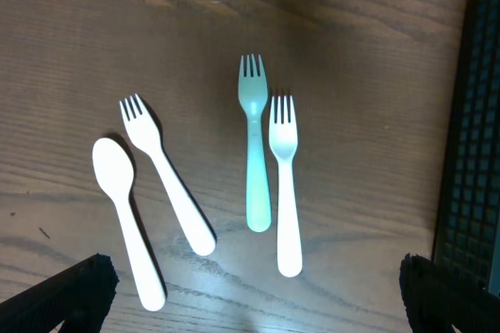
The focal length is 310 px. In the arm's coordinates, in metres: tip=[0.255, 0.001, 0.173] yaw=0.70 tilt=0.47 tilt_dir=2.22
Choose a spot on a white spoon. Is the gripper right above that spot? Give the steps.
White spoon: at (114, 172)
Spot straight below the gripper: (248, 204)
Gap right in the image ≈ -0.119 m
Gap up in the image ≈ 0.028 m
Image right, in the arm's axes = (cos(yaw), sin(yaw)) = (cos(0.70), sin(0.70)) = (0.765, 0.644)
Image up, in the arm's axes = (-sin(yaw), cos(yaw)) = (-0.644, 0.765)
Move = gap right × image right + gap up × image up = -0.119 × (0.765, 0.644) + 0.028 × (-0.644, 0.765) = (-0.109, -0.055) m
Goal = tip + move = (0.255, 0.001) + (-0.109, -0.055) = (0.146, -0.054) m
Distance to move = √((-0.109)² + (-0.055)²) = 0.122 m
Lined up (within 0.02 m)? 0.122 ≥ 0.02, so no
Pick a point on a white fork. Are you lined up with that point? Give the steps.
White fork: at (141, 128)
Spot straight below the gripper: (248, 204)
Gap right in the image ≈ -0.095 m
Gap up in the image ≈ 0.068 m
Image right, in the arm's axes = (cos(yaw), sin(yaw)) = (cos(0.70), sin(0.70)) = (0.765, 0.644)
Image up, in the arm's axes = (-sin(yaw), cos(yaw)) = (-0.644, 0.765)
Move = gap right × image right + gap up × image up = -0.095 × (0.765, 0.644) + 0.068 × (-0.644, 0.765) = (-0.116, -0.009) m
Goal = tip + move = (0.255, 0.001) + (-0.116, -0.009) = (0.139, -0.008) m
Distance to move = √((-0.116)² + (-0.009)²) = 0.116 m
Lined up (within 0.02 m)? 0.116 ≥ 0.02, so no
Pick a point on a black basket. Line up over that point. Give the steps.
Black basket: at (493, 241)
Spot straight below the gripper: (248, 204)
Gap right in the image ≈ 0.167 m
Gap up in the image ≈ -0.015 m
Image right, in the arm's axes = (cos(yaw), sin(yaw)) = (cos(0.70), sin(0.70)) = (0.765, 0.644)
Image up, in the arm's axes = (-sin(yaw), cos(yaw)) = (-0.644, 0.765)
Move = gap right × image right + gap up × image up = 0.167 × (0.765, 0.644) + (-0.015) × (-0.644, 0.765) = (0.137, 0.096) m
Goal = tip + move = (0.255, 0.001) + (0.137, 0.096) = (0.392, 0.097) m
Distance to move = √(0.137² + 0.096²) = 0.167 m
Lined up already (within 0.02 m)? 0.167 ≥ 0.02, so no
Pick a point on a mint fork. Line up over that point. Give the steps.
Mint fork: at (253, 78)
Spot straight below the gripper: (248, 204)
Gap right in the image ≈ 0.004 m
Gap up in the image ≈ 0.112 m
Image right, in the arm's axes = (cos(yaw), sin(yaw)) = (cos(0.70), sin(0.70)) = (0.765, 0.644)
Image up, in the arm's axes = (-sin(yaw), cos(yaw)) = (-0.644, 0.765)
Move = gap right × image right + gap up × image up = 0.004 × (0.765, 0.644) + 0.112 × (-0.644, 0.765) = (-0.069, 0.088) m
Goal = tip + move = (0.255, 0.001) + (-0.069, 0.088) = (0.186, 0.089) m
Distance to move = √((-0.069)² + 0.088²) = 0.112 m
Lined up already (within 0.02 m)? 0.112 ≥ 0.02, so no
